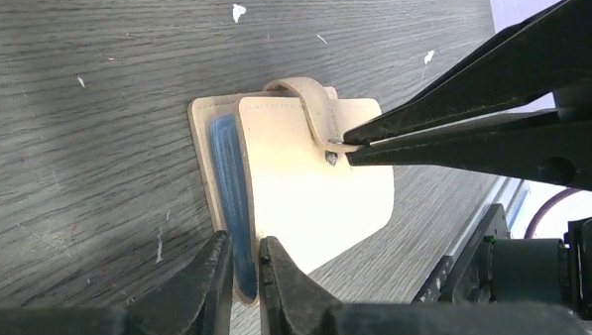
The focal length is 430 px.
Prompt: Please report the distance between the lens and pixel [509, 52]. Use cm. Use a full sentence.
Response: Pixel [509, 52] lies at roughly 12.2 cm from the camera.

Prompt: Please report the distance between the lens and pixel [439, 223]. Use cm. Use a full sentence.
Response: Pixel [439, 223] lies at roughly 35.0 cm from the camera.

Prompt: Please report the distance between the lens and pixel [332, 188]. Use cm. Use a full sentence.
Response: Pixel [332, 188] lies at roughly 18.0 cm from the camera.

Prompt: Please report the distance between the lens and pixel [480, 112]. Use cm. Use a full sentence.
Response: Pixel [480, 112] lies at roughly 13.4 cm from the camera.

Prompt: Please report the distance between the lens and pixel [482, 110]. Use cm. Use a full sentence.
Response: Pixel [482, 110] lies at roughly 13.3 cm from the camera.

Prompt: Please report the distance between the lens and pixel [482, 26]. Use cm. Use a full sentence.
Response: Pixel [482, 26] lies at roughly 53.6 cm from the camera.

